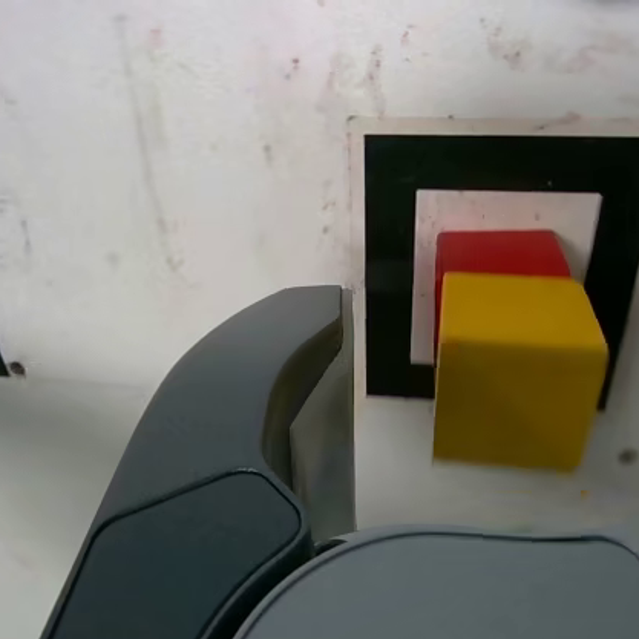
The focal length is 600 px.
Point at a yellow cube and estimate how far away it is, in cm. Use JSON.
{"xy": [521, 344], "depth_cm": 14.5}
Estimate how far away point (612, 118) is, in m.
0.185
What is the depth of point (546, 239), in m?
0.200
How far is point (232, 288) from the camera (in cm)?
23.8
